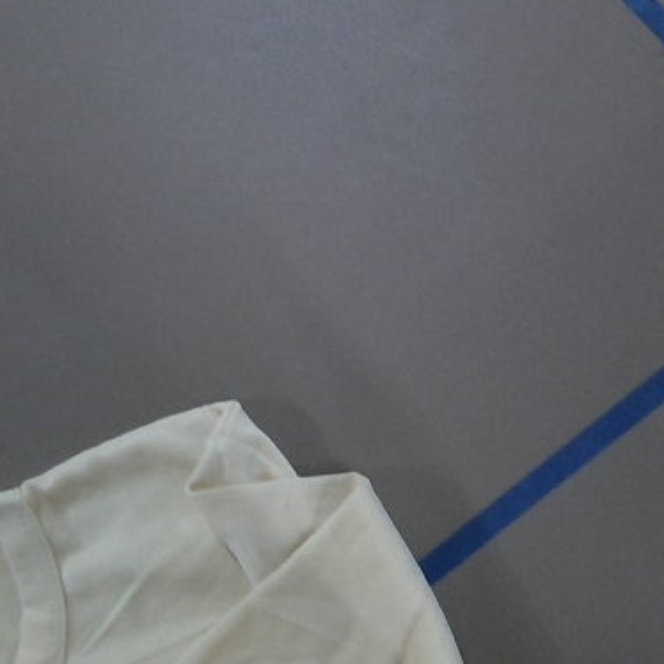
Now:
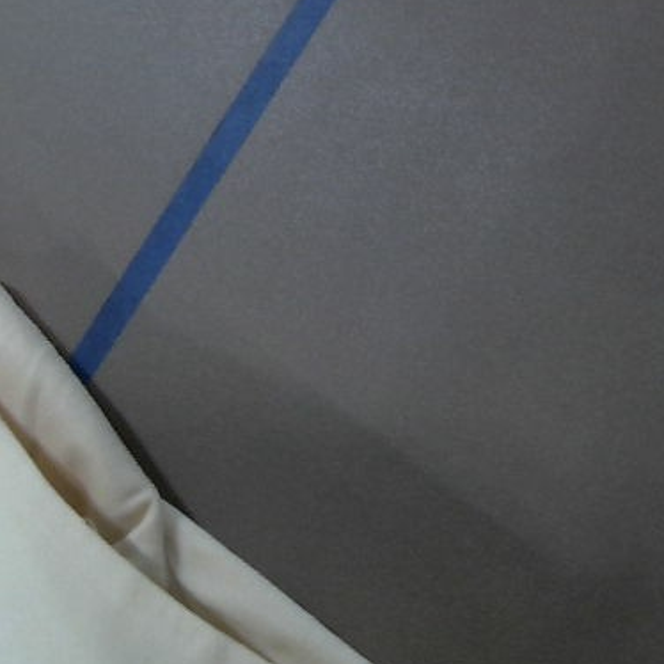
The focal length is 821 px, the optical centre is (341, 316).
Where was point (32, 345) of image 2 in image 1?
[403, 571]
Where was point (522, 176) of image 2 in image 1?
out of view
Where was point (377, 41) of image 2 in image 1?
out of view
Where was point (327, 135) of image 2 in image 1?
[656, 486]
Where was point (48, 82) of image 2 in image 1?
[426, 332]
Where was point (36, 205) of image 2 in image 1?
[397, 432]
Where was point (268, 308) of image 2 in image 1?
[581, 595]
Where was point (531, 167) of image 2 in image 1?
out of view
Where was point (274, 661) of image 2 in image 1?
out of view
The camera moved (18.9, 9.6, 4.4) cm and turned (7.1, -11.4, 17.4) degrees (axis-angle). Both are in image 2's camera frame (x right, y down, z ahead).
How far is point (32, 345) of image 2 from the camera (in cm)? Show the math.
In image 1: (403, 571)
Lens distortion: small
Corrected for the turn = (403, 571) rotated by (-7.1, 11.4, -17.4) degrees = (675, 641)
Disparity in x = 675 - 32 = 643 px
Pixels from centre = 675 - 341 = 334 px
Depth = (focal length × move right - pixels from centre × move ahead) / disparity = (821 × 18.9 - 334 × 4.4) / 643 = (15516.9 - 1469.6) / 643 = 14047.3 / 643 = 21.8 cm
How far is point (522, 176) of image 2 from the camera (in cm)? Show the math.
In image 1: out of view, so can't triangulate
Depth ≈ 19.2 cm
